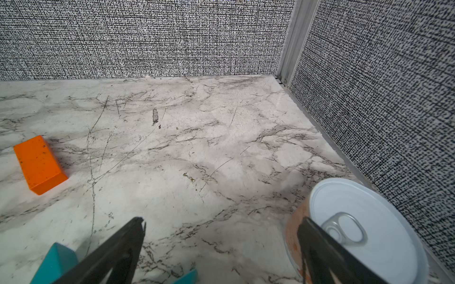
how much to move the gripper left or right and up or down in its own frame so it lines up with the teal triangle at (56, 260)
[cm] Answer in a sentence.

The alignment correction needed for the teal triangle at (56, 260) in gripper coordinates is 12.9 cm to the left and 4.6 cm down.

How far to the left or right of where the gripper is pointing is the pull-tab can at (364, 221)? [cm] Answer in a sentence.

Seen from the wrist camera, the pull-tab can at (364, 221) is offset from the fingertips by 10.8 cm to the right.

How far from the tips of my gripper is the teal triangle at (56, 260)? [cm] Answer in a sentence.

The distance from the fingertips to the teal triangle at (56, 260) is 13.7 cm.

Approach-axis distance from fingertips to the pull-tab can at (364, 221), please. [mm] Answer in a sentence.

For the fingertips to be even with the pull-tab can at (364, 221), the arm must advance 21 mm.

